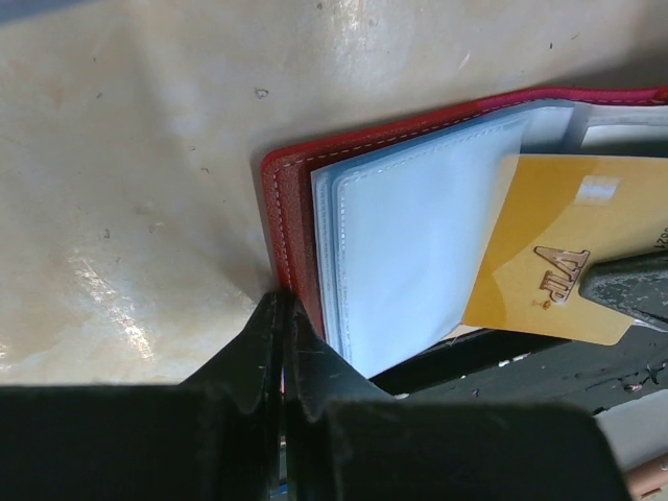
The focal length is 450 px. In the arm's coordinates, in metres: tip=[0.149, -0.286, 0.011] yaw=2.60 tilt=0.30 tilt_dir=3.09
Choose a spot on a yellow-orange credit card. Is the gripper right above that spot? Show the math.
Yellow-orange credit card: pixel (594, 209)
Going straight down, the gripper lands at: (279, 305)
Gap right in the image ~ 0.087 m
Gap up in the image ~ 0.037 m
Image right, in the arm's axes = (cos(yaw), sin(yaw)) = (cos(2.60), sin(2.60)) = (-0.857, 0.516)
Image up, in the arm's axes = (-sin(yaw), cos(yaw)) = (-0.516, -0.857)
Move = gap right * image right + gap up * image up = 0.087 * (-0.857, 0.516) + 0.037 * (-0.516, -0.857) = (-0.094, 0.013) m
Goal = tip + move = (0.149, -0.286) + (-0.094, 0.013) = (0.055, -0.273) m
Length of the move = sqrt((-0.094)**2 + 0.013**2) = 0.095 m
Lined up (within 0.02 m)? 0.095 >= 0.02, so no
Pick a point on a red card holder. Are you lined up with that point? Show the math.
Red card holder: pixel (290, 162)
Going straight down, the gripper lands at: (279, 305)
Gap right in the image ~ 0.002 m
Gap up in the image ~ 0.056 m
Image right, in the arm's axes = (cos(yaw), sin(yaw)) = (cos(2.60), sin(2.60)) = (-0.857, 0.516)
Image up, in the arm's axes = (-sin(yaw), cos(yaw)) = (-0.516, -0.857)
Move = gap right * image right + gap up * image up = 0.002 * (-0.857, 0.516) + 0.056 * (-0.516, -0.857) = (-0.031, -0.047) m
Goal = tip + move = (0.149, -0.286) + (-0.031, -0.047) = (0.118, -0.333) m
Length of the move = sqrt((-0.031)**2 + (-0.047)**2) = 0.056 m
Lined up (within 0.02 m)? 0.056 >= 0.02, so no
